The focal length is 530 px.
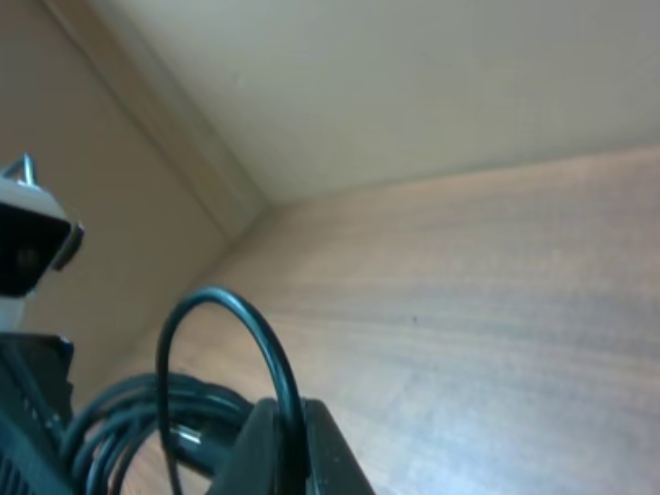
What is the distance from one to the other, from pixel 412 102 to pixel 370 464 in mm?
423

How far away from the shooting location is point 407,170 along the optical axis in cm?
73.1

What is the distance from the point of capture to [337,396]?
0.47 meters

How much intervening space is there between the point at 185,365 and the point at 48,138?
458 mm

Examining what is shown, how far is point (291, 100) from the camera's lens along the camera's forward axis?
0.78 m

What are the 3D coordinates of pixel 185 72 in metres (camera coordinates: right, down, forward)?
(-0.252, -0.305, 0.896)

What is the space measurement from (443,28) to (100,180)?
62.2 centimetres

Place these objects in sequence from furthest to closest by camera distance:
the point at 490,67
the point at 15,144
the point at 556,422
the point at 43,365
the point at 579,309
the point at 15,144
the point at 490,67
the point at 579,309
the point at 556,422
the point at 43,365

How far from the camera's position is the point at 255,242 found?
0.92 metres

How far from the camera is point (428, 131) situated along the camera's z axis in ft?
2.16

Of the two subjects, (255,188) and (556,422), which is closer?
(556,422)

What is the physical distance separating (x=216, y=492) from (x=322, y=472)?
0.01 m

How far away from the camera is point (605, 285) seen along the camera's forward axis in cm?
39.7

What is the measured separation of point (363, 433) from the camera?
419mm

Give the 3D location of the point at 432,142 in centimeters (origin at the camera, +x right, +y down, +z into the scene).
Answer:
(12.6, -13.1, 66.7)

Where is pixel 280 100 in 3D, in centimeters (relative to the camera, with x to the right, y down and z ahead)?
(-7.6, -22.3, 79.4)

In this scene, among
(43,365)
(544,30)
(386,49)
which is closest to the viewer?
(43,365)

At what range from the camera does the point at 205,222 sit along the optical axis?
974mm

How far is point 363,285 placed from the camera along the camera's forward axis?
1.958 ft

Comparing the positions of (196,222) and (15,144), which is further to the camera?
(196,222)

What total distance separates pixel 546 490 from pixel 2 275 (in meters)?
0.30

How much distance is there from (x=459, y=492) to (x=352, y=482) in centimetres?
30.4
